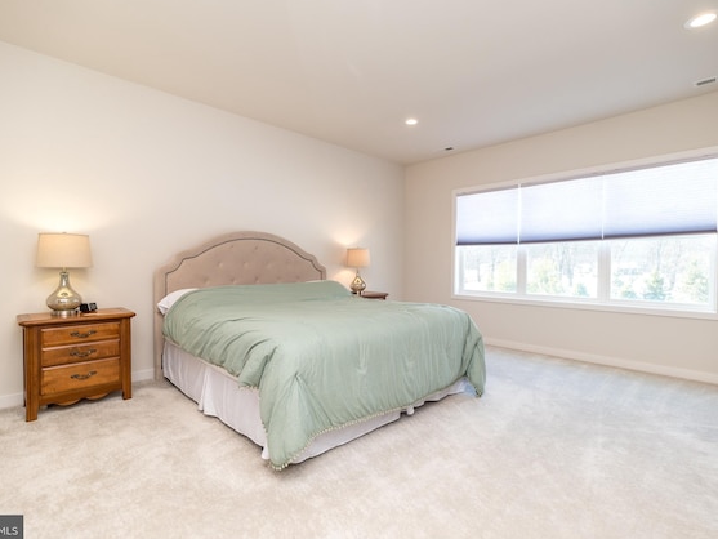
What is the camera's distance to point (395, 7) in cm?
221

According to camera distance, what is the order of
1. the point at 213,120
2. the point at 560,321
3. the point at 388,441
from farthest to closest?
the point at 560,321 > the point at 213,120 > the point at 388,441

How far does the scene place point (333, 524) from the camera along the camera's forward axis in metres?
1.52

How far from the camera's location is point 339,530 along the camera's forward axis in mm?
1485

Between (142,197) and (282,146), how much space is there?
167cm

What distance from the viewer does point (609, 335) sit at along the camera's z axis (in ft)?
13.2

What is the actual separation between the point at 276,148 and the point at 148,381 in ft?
8.91

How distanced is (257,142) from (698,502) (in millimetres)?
4268

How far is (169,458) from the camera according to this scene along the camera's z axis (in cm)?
198

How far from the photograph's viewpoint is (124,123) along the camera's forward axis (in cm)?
311

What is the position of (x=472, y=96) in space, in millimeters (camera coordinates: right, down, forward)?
(1021, -1573, 3400)

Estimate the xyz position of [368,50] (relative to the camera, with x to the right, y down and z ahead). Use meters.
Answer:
(0.06, -1.56, 2.65)

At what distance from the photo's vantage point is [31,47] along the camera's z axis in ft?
8.58

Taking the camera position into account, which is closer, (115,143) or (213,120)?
(115,143)

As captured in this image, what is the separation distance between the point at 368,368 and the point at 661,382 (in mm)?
2990

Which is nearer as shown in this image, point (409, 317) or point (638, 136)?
point (409, 317)

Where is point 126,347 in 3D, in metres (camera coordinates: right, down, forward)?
(-1.77, 0.59, 2.77)

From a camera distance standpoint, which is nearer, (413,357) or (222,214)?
(413,357)

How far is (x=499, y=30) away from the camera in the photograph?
245 centimetres

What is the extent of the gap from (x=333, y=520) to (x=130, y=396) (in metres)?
2.09

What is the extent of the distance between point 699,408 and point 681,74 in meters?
2.61

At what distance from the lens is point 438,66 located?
2.88m

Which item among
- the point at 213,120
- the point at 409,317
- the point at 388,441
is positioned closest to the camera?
the point at 388,441
